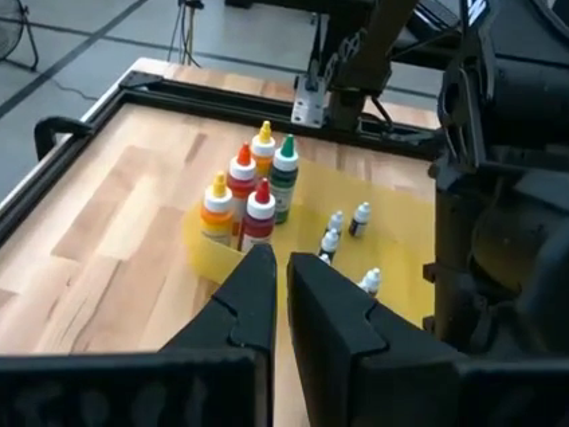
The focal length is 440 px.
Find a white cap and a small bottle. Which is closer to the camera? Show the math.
White cap: at (330, 238), depth ≈ 48.4 cm
Small bottle: at (218, 212), depth ≈ 42.9 cm
Depths: 42.9 < 48.4
Answer: small bottle
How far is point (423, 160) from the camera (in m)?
0.701
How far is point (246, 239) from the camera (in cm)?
45.0
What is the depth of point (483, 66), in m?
0.245
